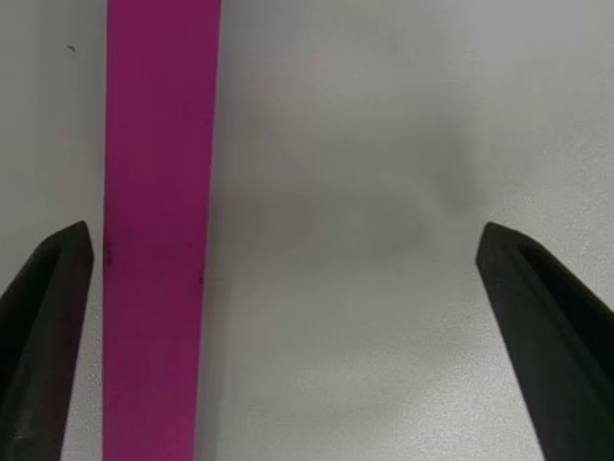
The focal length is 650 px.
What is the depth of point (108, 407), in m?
0.134
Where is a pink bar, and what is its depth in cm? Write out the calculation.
Pixel: (163, 13)
Edge pixels: (105, 228), (207, 230)
Span in pixels = √((207 − 105)² + (230 − 228)²) = 102 px
Real span ≈ 1.9 cm
Distance = focal length × real span / span in pixels = 650 × 1.9 / 102 = 12.1 cm
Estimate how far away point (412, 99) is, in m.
0.129
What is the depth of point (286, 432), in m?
0.151
